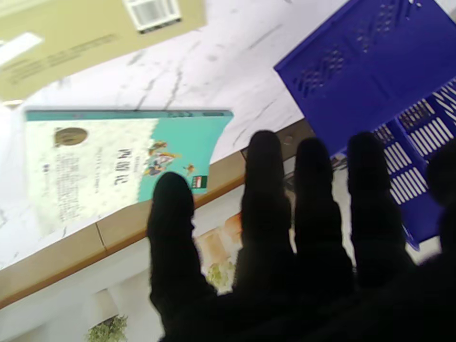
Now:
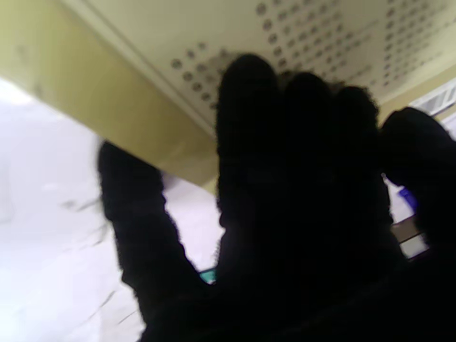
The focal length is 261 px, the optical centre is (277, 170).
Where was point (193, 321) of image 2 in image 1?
on the gripper
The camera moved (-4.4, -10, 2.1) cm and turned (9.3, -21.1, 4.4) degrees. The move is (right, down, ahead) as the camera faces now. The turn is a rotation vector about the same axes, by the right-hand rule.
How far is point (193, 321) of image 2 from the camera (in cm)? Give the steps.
Match in image 1: it moves with the camera, so can't triangulate
Estimated depth ≈ 6.4 cm
